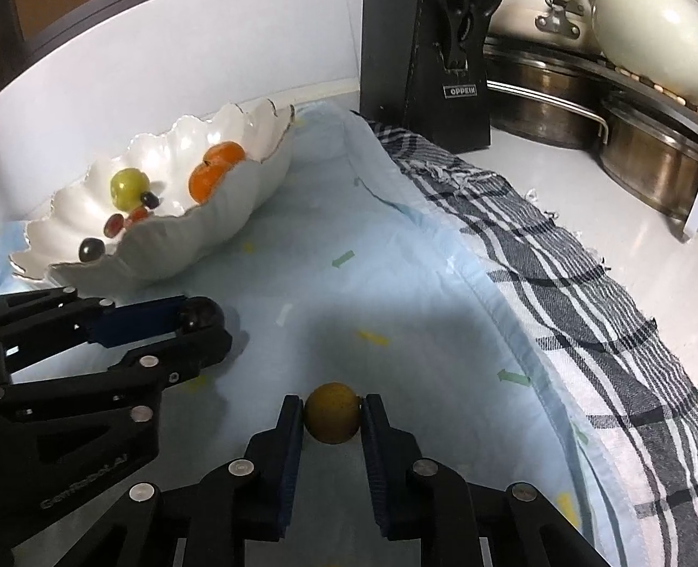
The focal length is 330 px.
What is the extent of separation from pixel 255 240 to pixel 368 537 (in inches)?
7.82

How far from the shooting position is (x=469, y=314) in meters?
0.16

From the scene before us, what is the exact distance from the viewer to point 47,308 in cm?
11.0

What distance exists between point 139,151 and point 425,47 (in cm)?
33.7

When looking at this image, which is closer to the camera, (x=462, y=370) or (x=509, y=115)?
(x=462, y=370)

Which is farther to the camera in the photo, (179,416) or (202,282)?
(202,282)

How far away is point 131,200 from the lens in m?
0.29

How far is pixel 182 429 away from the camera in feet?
0.44

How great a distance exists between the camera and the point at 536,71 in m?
0.29

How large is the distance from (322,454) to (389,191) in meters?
0.21

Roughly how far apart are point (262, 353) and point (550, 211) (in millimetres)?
244

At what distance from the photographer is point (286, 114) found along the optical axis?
261 mm

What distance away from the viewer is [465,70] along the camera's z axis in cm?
27.1

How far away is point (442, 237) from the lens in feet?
0.63

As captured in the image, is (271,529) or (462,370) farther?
(462,370)

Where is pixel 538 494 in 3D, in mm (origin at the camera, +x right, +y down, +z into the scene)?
(48, 50, 60)

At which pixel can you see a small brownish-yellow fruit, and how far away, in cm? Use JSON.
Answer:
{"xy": [331, 412], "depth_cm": 11.2}

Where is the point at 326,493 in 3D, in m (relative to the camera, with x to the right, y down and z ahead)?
(-0.008, 0.081, 0.111)
